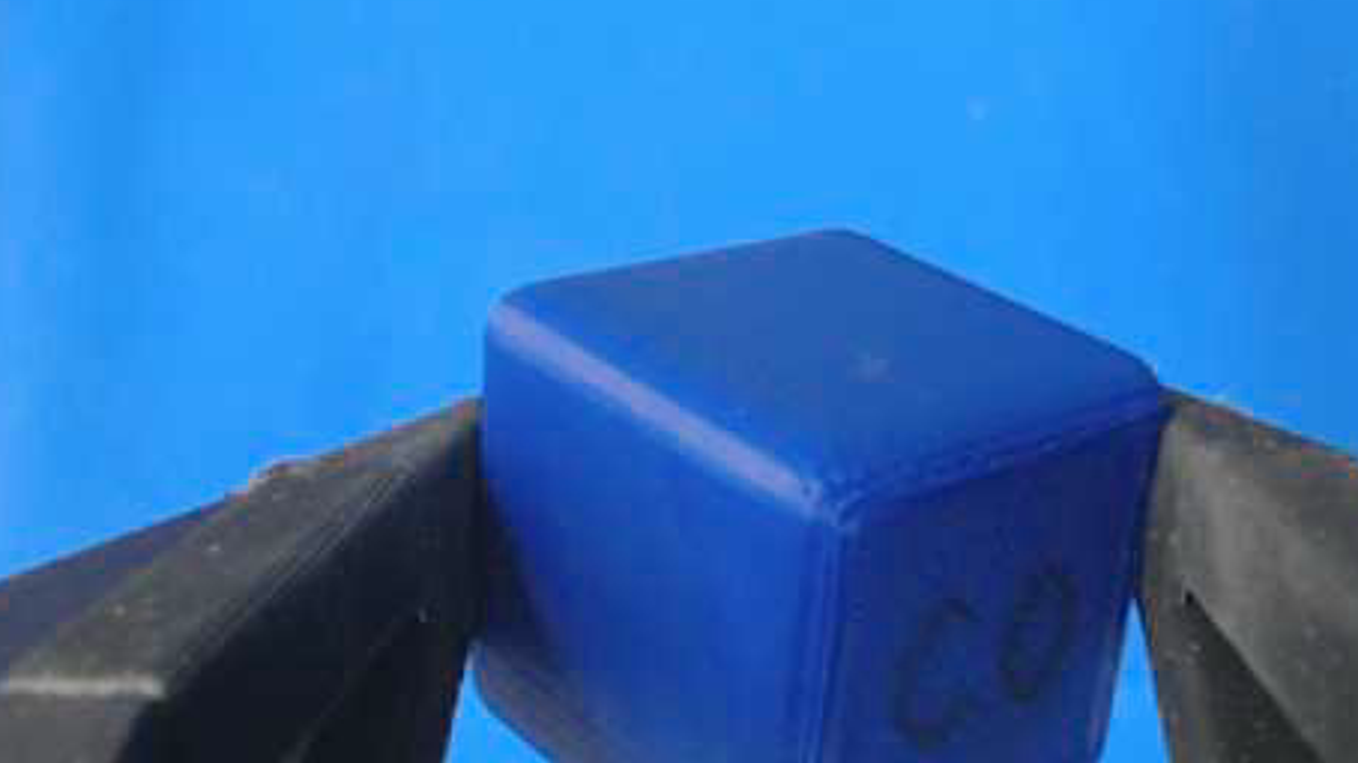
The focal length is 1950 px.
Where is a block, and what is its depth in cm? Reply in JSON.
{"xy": [818, 549], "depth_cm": 12.2}
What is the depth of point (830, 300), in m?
0.148
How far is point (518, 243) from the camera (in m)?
0.427
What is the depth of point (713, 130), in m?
0.445
